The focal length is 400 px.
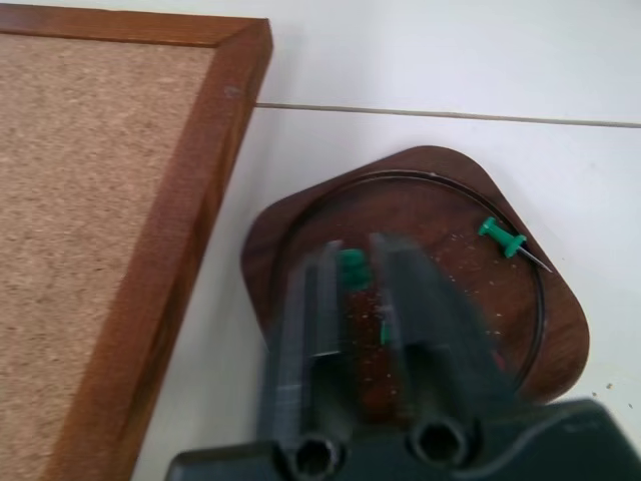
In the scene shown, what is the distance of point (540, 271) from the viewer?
0.128 m

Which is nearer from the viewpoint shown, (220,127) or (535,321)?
(535,321)

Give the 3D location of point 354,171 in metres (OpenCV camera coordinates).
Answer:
(0.014, -0.025, 0.144)

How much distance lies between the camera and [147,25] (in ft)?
0.553

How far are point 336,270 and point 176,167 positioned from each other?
80 mm

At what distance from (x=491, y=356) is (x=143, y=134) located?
136 millimetres

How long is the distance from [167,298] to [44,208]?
0.186 feet

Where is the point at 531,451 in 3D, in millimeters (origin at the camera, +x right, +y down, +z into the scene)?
(24, 23, 43)

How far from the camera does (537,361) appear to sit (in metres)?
0.117

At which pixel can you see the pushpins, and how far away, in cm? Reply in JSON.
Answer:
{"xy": [511, 244], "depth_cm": 13.1}

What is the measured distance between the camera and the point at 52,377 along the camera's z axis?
0.365 feet

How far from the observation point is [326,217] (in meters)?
0.137

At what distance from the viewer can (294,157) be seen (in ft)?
0.501

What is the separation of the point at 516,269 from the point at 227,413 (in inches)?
4.00

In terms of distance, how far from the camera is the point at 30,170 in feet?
0.455

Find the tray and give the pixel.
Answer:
(301, 225)

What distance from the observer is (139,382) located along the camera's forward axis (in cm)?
11.1

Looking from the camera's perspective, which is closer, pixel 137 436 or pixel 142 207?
pixel 137 436
